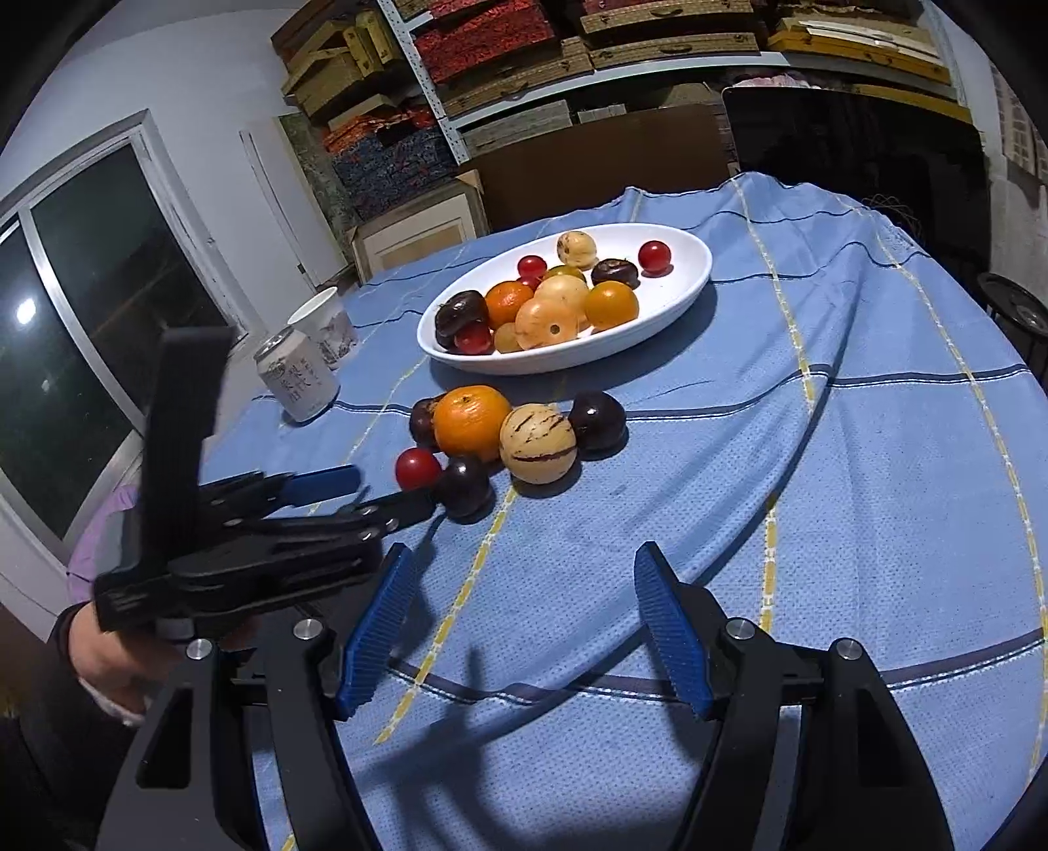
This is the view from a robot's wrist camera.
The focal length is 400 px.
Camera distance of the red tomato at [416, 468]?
The red tomato at [416, 468] lies at roughly 219 mm from the camera.
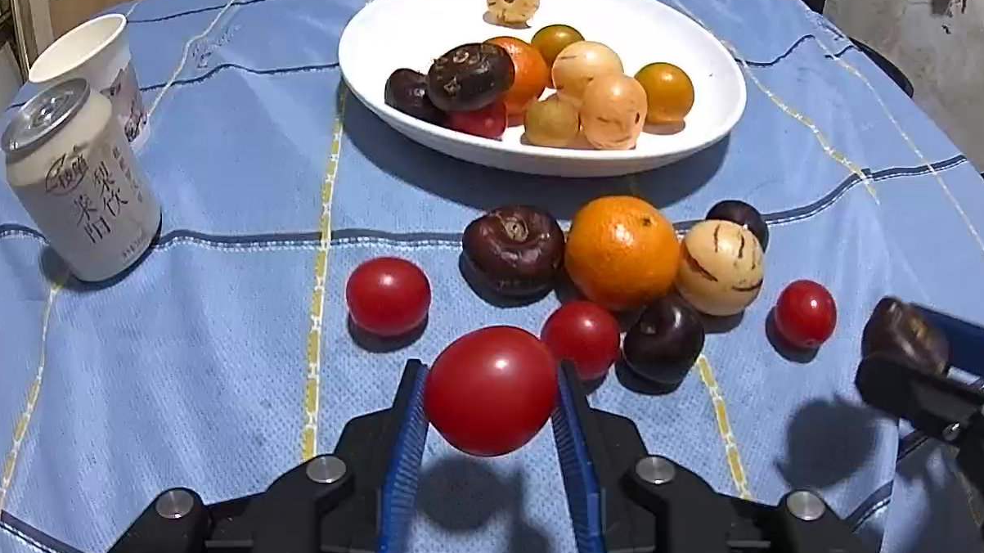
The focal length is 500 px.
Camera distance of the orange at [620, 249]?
The orange at [620, 249] lies at roughly 181 mm from the camera.
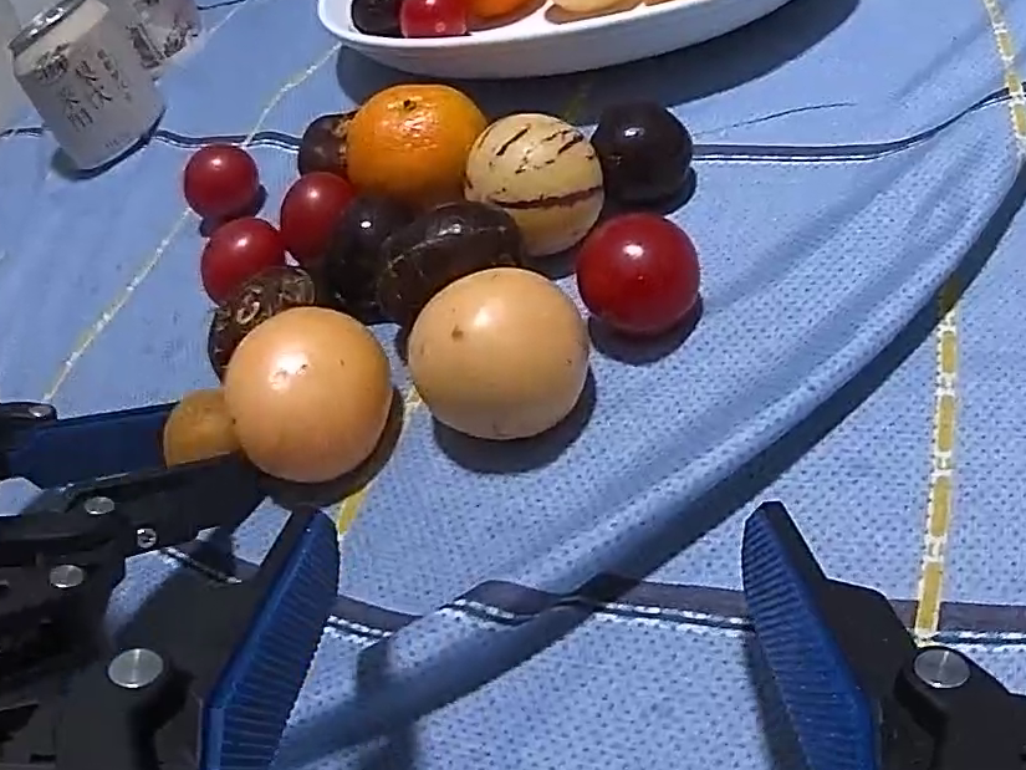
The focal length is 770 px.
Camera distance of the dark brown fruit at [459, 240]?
The dark brown fruit at [459, 240] lies at roughly 185 mm from the camera.
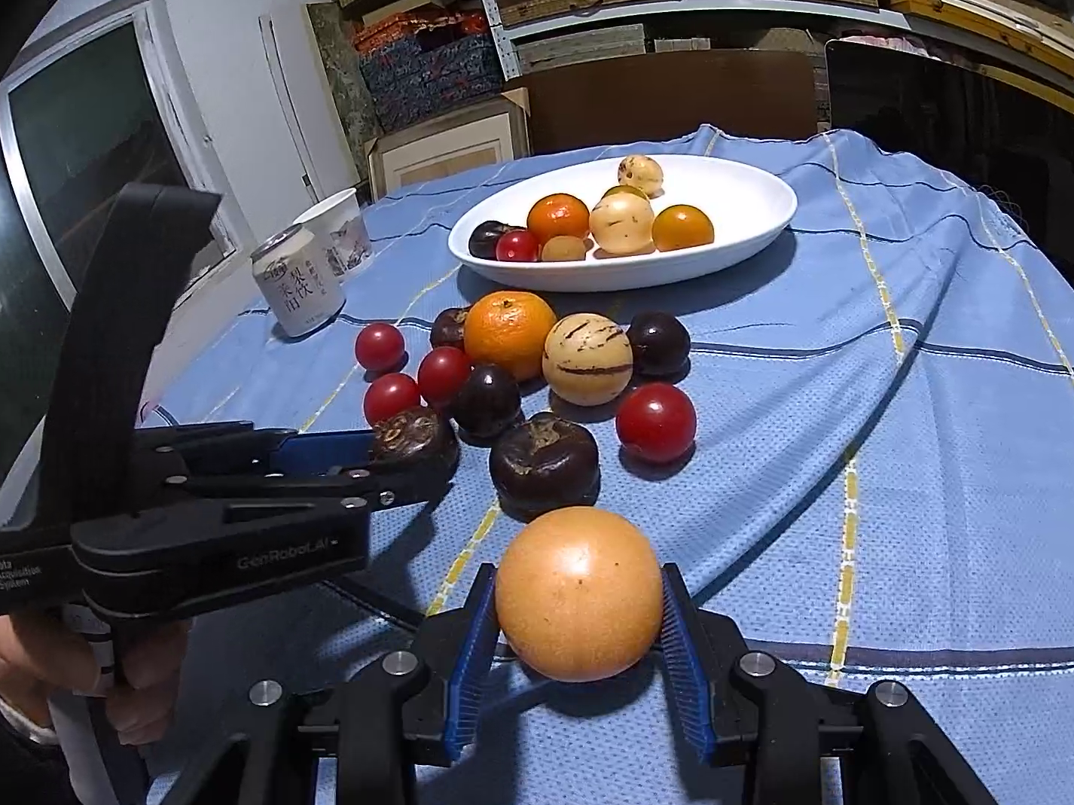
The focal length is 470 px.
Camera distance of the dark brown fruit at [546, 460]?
The dark brown fruit at [546, 460] lies at roughly 162 mm from the camera.
